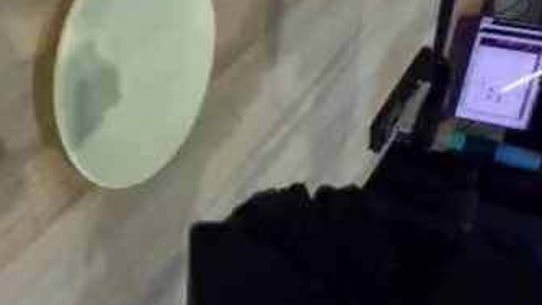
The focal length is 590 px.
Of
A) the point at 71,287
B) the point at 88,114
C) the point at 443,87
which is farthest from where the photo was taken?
the point at 443,87

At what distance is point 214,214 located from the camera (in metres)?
0.396

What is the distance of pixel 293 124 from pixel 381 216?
30.2 cm

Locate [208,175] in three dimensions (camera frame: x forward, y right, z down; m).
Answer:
(0.370, -0.040, 0.014)

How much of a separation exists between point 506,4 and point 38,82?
217.3 cm

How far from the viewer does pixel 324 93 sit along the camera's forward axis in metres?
0.521

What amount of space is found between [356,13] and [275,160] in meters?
0.162

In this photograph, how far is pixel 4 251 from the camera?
22.7cm

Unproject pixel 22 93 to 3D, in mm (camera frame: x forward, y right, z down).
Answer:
(213, -94, -22)

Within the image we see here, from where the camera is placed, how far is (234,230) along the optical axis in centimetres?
16.6

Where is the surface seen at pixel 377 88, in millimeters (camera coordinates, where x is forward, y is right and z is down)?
(671, 113, -69)

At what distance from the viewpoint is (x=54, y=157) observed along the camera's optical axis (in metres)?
0.240

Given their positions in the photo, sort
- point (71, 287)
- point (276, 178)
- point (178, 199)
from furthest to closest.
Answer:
1. point (276, 178)
2. point (178, 199)
3. point (71, 287)

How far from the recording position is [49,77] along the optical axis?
22.5 centimetres

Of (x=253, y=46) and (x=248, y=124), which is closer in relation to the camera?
(x=253, y=46)

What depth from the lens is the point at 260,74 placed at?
398mm

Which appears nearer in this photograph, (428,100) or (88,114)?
(88,114)

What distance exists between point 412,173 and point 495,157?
1.172 meters

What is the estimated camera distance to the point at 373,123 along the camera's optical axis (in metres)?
0.696

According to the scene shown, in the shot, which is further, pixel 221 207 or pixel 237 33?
pixel 221 207

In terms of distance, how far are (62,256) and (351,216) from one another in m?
0.149

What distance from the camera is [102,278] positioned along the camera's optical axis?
0.971 ft

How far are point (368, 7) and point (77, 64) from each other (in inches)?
14.99
